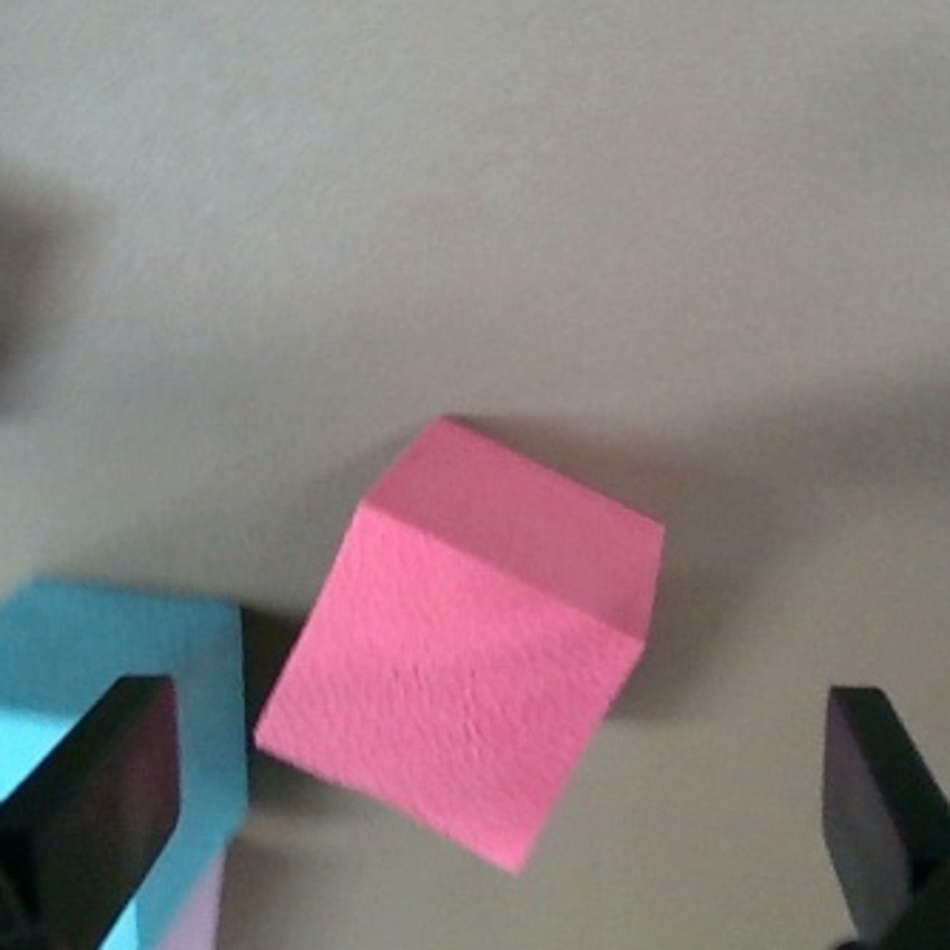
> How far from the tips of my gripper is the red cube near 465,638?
45 mm
